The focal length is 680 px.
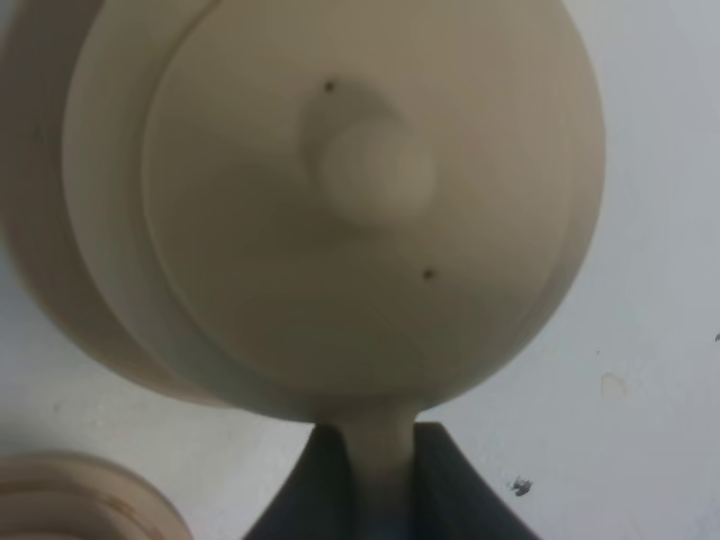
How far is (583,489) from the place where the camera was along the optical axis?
0.193 meters

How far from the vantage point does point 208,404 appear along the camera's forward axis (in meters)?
0.161

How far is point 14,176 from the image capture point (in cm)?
14.0

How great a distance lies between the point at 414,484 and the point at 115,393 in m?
0.081

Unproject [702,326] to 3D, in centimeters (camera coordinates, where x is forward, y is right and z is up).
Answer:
(19.3, 9.4, -1.5)

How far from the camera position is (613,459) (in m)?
0.194

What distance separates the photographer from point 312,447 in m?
0.107

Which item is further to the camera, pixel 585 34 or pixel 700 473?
pixel 700 473

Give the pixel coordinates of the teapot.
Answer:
[282,282]

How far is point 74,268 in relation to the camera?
147 millimetres

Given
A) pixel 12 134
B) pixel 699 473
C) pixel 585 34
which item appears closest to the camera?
pixel 12 134

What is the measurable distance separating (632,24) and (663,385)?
97 millimetres

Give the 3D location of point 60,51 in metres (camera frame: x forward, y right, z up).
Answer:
(0.137, -0.061, 0.044)

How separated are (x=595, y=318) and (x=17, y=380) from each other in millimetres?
142

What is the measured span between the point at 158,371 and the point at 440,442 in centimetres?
7.6

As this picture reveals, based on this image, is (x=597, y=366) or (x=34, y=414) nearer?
(x=34, y=414)

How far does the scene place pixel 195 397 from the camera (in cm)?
16.0

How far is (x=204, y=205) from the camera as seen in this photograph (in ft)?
0.363
